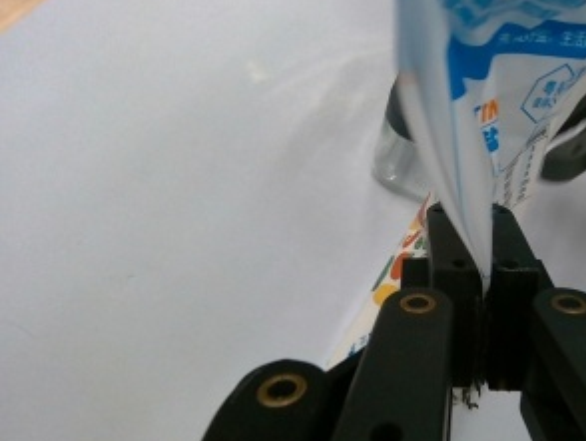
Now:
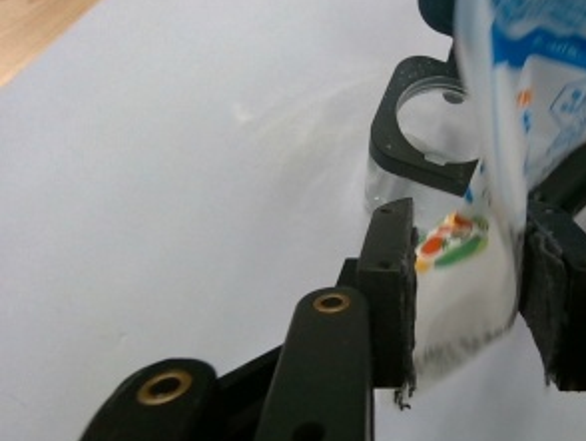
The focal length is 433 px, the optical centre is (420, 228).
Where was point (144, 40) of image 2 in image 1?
out of view
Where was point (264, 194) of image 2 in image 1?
[275, 153]
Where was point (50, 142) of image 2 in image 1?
[62, 82]
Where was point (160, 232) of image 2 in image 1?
[171, 180]
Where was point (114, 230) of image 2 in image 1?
[125, 175]
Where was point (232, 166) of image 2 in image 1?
[244, 123]
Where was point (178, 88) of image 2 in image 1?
[193, 41]
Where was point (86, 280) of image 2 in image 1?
[96, 221]
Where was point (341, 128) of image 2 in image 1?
[354, 96]
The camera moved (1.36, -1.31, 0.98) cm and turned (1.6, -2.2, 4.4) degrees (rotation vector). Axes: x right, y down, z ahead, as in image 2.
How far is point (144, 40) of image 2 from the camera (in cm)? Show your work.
In image 1: out of view, so can't triangulate
Depth ≈ 31.9 cm
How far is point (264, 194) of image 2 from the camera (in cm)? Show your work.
In image 1: (275, 153)
Lens distortion: small
With the camera's turn undone = (275, 153) rotated by (-1.6, 2.2, -4.4) degrees = (289, 177)
Disparity in x = 289 - 264 = 25 px
Pixels from centre = 289 - 420 = -131 px
Depth = (focal length * move right - pixels from centre * move ahead) / disparity = (433 * 1.36 - (-131) * 0.98) / 25 = (588.88 - (-128.38)) / 25 = 717.26 / 25 = 28.7 cm
